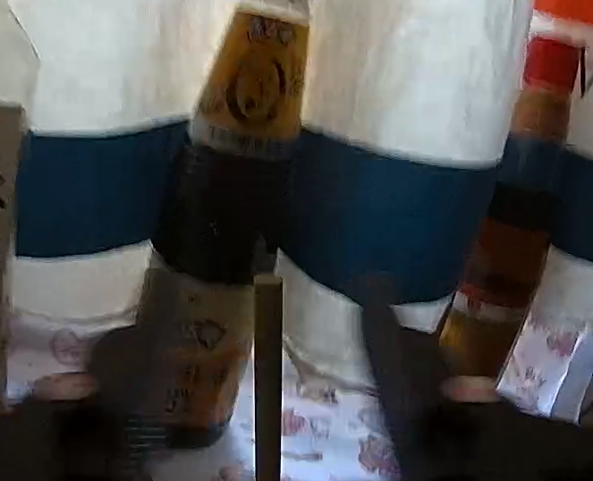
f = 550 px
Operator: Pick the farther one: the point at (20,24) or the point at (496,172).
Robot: point at (496,172)
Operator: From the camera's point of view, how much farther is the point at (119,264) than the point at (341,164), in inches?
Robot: 1.4
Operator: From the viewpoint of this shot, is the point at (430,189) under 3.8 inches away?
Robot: no
